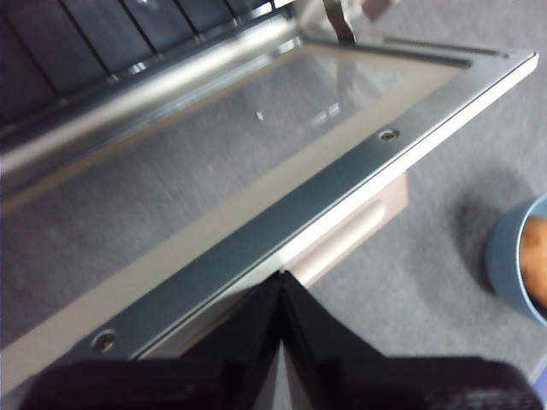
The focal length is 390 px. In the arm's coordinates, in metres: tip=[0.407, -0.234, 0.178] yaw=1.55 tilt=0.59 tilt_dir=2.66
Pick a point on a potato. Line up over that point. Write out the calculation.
Potato: at (532, 260)
Going straight down, the gripper lands at: (217, 283)
Gap right in the image ≈ 0.279 m
Gap up in the image ≈ 0.016 m
Image right, in the arm's axes = (cos(yaw), sin(yaw)) = (cos(1.55), sin(1.55)) = (0.021, 1.000)
Image up, in the arm's axes = (-sin(yaw), cos(yaw)) = (-1.000, 0.021)
Move = gap right × image right + gap up × image up = 0.279 × (0.021, 1.000) + 0.016 × (-1.000, 0.021) = (-0.010, 0.279) m
Target = tip + move = (0.407, -0.234) + (-0.010, 0.279) = (0.397, 0.045) m
Length of the move = √((-0.010)² + 0.279²) = 0.279 m
Already lined up (within 0.02 m)? 0.279 ≥ 0.02, so no
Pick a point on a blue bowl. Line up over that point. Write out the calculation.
Blue bowl: at (504, 238)
Going straight down, the gripper lands at: (217, 283)
Gap right in the image ≈ 0.252 m
Gap up in the image ≈ 0.035 m
Image right, in the arm's axes = (cos(yaw), sin(yaw)) = (cos(1.55), sin(1.55)) = (0.021, 1.000)
Image up, in the arm's axes = (-sin(yaw), cos(yaw)) = (-1.000, 0.021)
Move = gap right × image right + gap up × image up = 0.252 × (0.021, 1.000) + 0.035 × (-1.000, 0.021) = (-0.030, 0.253) m
Target = tip + move = (0.407, -0.234) + (-0.030, 0.253) = (0.377, 0.019) m
Length of the move = √((-0.030)² + 0.253²) = 0.255 m
Already lined up (within 0.02 m)? 0.255 ≥ 0.02, so no
